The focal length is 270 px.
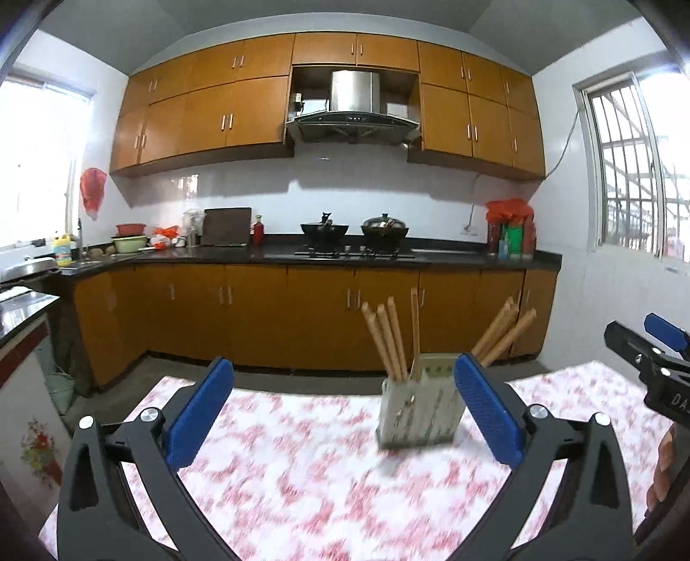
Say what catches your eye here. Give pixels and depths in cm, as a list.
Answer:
- floral tablecloth [301,474]: 30.0 cm
- utensil holder [417,401]: 33.1 cm
- dark kitchen counter [280,254]: 157.6 cm

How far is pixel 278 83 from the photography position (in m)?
1.413

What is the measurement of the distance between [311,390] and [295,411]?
114.3 cm

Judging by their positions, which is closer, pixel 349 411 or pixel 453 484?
pixel 453 484

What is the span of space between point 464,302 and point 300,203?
137.2cm

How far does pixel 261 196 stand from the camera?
1.942 meters

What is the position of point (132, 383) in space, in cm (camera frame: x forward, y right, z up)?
(123.4, -139.3, -67.6)

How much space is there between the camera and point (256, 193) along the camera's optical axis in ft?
6.349

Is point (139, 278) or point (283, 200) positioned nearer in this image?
point (139, 278)

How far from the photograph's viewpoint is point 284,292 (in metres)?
1.504

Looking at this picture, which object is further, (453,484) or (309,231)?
(309,231)

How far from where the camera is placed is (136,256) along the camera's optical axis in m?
1.459

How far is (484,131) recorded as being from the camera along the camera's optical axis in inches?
59.86

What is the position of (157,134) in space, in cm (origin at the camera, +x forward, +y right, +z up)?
(143.4, -143.4, 111.5)

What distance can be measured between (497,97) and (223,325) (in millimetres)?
2596

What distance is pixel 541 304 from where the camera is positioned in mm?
1587

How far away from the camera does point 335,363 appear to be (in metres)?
1.613

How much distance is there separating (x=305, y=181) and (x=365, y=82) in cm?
89.4
